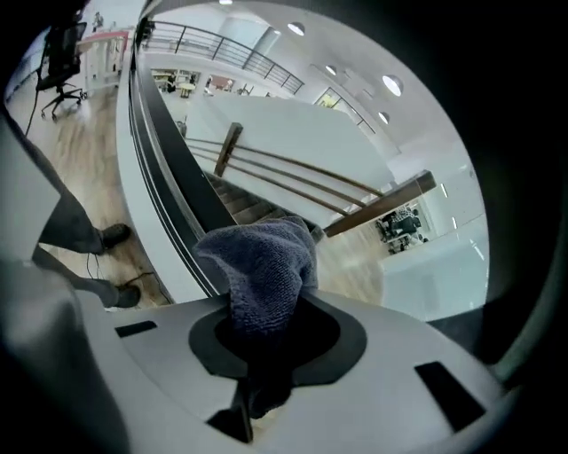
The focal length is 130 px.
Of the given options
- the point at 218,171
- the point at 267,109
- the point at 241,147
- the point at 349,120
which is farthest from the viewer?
the point at 218,171

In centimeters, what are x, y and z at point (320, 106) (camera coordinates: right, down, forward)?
(37.7, -119.8, 106.5)

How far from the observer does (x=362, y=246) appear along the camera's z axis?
210.3 cm

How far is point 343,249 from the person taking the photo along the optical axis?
1.69 meters

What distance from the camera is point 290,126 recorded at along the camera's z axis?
1.32m

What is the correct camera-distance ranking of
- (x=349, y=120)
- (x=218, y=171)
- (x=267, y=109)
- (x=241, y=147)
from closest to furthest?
(x=349, y=120) → (x=267, y=109) → (x=241, y=147) → (x=218, y=171)

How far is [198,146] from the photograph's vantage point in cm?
247.7

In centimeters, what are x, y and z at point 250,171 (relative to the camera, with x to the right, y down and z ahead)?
(-49.3, -80.7, 190.0)

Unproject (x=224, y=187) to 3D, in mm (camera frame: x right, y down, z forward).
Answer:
(-926, -596, 1976)

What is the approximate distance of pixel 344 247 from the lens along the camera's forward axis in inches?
68.56

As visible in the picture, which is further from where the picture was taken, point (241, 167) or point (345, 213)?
point (241, 167)

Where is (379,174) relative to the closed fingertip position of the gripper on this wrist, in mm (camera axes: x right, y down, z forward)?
(904, -530, 944)

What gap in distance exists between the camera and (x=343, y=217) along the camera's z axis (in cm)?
136.2

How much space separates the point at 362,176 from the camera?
1150 millimetres

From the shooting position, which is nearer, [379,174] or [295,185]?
[379,174]

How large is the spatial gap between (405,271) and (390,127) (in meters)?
4.92

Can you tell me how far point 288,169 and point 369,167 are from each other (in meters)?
0.90

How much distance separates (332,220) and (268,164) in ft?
3.59

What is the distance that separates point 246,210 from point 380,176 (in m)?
1.52

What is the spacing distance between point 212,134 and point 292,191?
202.5 centimetres

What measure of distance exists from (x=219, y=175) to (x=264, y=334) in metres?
2.71

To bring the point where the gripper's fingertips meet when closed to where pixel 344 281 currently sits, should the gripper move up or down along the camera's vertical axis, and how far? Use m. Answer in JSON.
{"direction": "down", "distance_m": 0.617}

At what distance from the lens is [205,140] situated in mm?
2270

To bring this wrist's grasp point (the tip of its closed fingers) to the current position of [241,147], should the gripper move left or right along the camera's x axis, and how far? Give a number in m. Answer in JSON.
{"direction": "left", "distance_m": 0.622}

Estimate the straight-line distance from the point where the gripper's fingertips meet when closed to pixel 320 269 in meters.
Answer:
1.30

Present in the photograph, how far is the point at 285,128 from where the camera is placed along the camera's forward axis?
1.37 m

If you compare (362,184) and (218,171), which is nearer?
(362,184)
